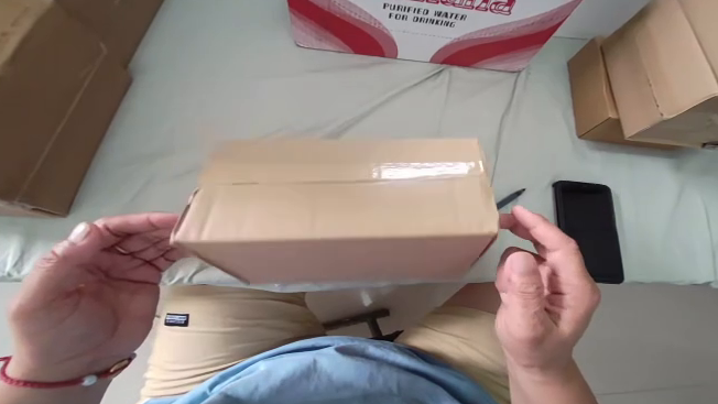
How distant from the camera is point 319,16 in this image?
16.88 inches

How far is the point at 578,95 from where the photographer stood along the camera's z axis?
0.473 metres

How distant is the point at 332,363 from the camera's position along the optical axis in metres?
0.362

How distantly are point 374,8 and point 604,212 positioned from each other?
43.5 cm

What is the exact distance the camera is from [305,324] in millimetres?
484

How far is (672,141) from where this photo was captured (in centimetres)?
38.5

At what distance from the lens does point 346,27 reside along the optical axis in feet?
1.443

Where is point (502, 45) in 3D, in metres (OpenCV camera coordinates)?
(0.196, -0.282, 0.448)

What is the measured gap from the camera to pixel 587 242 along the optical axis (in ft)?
1.309

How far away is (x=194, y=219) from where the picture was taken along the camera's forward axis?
0.236 metres

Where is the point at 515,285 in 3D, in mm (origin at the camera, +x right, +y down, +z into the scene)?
(96, 67, 203)

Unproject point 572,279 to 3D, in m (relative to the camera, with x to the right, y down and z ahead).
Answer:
(0.137, 0.065, 0.208)

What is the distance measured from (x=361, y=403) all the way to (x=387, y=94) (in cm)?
44.8

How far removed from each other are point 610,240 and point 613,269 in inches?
1.81

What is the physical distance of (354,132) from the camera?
1.423 ft

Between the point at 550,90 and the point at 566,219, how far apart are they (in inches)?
10.55

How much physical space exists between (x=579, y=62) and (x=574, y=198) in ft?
0.936

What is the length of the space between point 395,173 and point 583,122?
377 millimetres
